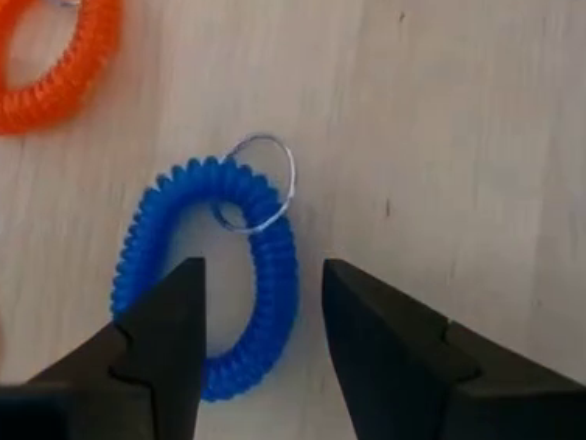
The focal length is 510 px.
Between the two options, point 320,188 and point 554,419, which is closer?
point 554,419

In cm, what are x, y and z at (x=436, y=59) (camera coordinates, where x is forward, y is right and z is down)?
(12.7, 3.4, -3.9)

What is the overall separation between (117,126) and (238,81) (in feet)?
0.112

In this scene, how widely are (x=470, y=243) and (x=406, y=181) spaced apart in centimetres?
2.0

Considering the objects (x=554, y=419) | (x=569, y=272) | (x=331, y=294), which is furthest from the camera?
(x=569, y=272)

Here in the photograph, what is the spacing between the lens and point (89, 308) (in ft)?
0.417

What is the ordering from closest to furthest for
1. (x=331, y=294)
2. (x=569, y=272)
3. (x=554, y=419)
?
(x=554, y=419)
(x=331, y=294)
(x=569, y=272)

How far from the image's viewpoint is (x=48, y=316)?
127mm

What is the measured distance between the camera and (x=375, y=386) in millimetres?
85

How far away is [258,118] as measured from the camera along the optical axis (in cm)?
12.8

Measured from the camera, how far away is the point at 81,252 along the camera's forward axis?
0.127 metres

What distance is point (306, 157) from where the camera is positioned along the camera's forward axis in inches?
5.00

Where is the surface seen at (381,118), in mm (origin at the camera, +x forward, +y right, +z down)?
(127, 21, -25)

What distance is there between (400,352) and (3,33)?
12.7 centimetres

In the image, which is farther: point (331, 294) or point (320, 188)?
point (320, 188)

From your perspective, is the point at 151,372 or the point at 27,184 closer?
the point at 151,372

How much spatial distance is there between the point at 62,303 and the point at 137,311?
6.4 cm

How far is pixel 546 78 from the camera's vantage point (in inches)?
4.98

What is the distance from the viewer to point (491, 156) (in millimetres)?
126

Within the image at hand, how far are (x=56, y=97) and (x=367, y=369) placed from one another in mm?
96

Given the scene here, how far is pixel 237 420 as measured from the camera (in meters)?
0.125

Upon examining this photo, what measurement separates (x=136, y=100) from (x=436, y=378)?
0.327 feet

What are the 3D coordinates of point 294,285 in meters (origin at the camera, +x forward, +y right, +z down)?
(0.121, 0.000, 0.015)
